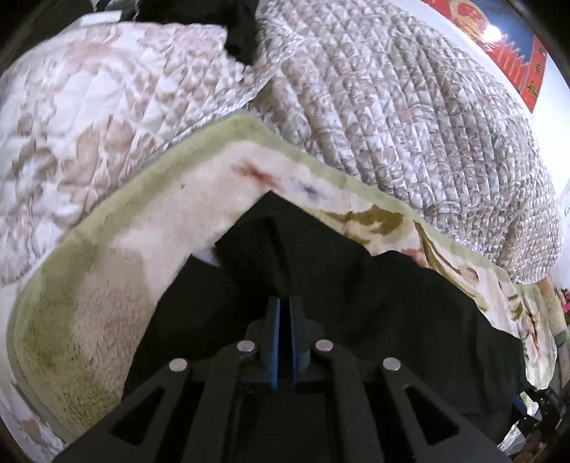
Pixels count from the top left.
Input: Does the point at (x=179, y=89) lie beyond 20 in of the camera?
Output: No
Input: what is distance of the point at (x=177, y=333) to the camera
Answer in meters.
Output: 0.104 m
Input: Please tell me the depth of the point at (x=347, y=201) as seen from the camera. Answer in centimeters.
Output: 31.5 cm
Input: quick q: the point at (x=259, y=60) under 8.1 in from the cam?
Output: No
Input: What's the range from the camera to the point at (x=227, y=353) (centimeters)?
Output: 7.1 cm
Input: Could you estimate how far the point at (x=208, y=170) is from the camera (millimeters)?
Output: 209 mm
